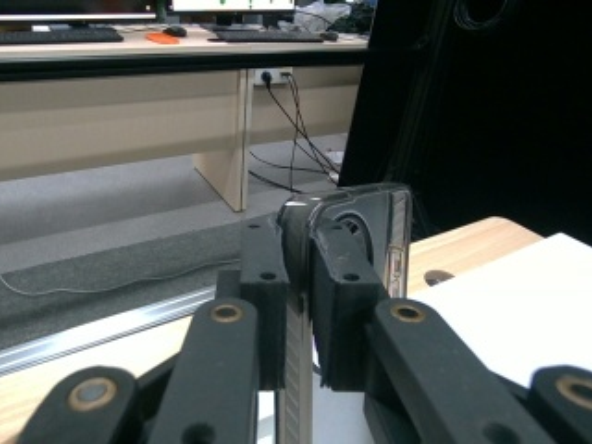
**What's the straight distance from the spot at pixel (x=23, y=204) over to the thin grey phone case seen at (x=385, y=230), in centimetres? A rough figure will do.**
208

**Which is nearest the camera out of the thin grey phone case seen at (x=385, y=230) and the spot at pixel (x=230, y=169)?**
thin grey phone case seen at (x=385, y=230)

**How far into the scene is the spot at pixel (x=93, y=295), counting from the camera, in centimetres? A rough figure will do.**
135

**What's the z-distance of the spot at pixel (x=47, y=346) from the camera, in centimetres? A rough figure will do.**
113

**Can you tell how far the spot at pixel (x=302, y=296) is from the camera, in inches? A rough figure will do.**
4

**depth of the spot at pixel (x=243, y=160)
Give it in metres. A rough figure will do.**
1.77

